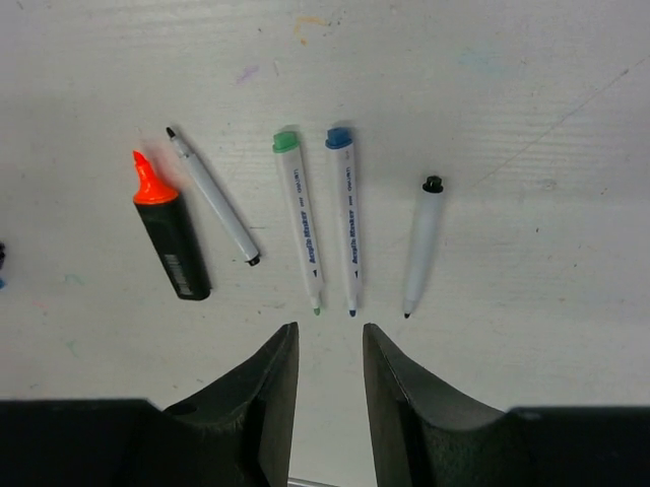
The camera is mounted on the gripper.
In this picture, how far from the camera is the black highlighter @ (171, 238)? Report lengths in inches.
~9.1 inches.
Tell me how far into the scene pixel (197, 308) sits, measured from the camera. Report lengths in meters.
~0.281 meters.
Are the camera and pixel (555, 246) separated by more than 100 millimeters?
Yes.
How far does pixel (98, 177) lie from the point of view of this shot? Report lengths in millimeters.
~238 millimeters.
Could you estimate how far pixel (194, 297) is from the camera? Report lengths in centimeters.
~25.7 centimeters.
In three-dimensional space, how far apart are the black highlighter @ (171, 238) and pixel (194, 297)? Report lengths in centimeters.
~4.6 centimeters.
